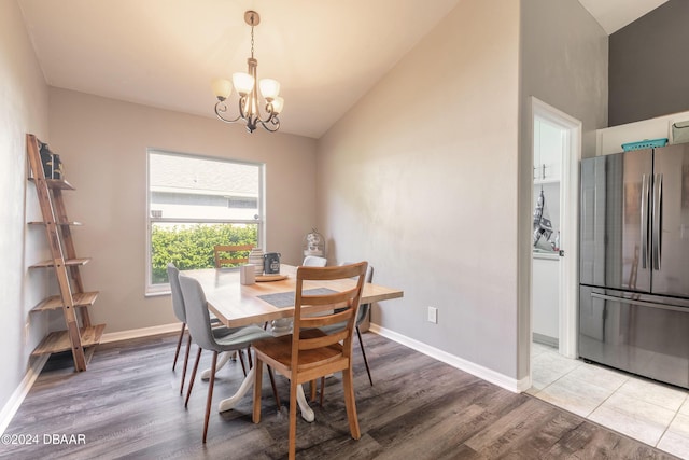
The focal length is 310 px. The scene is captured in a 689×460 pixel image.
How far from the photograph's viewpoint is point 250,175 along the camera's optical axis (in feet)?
13.6

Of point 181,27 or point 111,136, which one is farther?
point 111,136

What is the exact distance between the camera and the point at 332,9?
2.50 m

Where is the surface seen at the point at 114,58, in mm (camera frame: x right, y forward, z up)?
(-1993, 2705, 1484)

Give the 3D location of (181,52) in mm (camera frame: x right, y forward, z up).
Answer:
(-1434, 2744, 1562)

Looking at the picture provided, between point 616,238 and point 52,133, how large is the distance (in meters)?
5.11

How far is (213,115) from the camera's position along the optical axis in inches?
146

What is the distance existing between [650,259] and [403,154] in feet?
7.09

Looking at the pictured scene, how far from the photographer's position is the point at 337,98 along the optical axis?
3701mm

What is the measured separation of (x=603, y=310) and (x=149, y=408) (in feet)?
11.7

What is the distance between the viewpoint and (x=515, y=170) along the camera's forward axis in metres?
2.23

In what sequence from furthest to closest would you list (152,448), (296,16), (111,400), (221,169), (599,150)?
(221,169)
(599,150)
(296,16)
(111,400)
(152,448)

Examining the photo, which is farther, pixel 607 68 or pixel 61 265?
pixel 607 68

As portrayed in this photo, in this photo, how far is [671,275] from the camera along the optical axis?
2320 millimetres

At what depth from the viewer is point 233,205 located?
4000mm

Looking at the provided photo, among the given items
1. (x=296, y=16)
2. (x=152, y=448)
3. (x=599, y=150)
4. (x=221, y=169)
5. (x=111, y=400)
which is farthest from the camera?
(x=221, y=169)

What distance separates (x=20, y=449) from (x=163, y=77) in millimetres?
2951

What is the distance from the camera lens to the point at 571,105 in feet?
8.96

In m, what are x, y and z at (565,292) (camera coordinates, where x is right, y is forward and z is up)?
(2.03, 2.86, -0.57)

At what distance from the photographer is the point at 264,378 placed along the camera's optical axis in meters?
2.45

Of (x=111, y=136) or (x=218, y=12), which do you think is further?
(x=111, y=136)

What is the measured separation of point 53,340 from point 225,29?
2.98 m

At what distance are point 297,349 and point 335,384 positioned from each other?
103cm
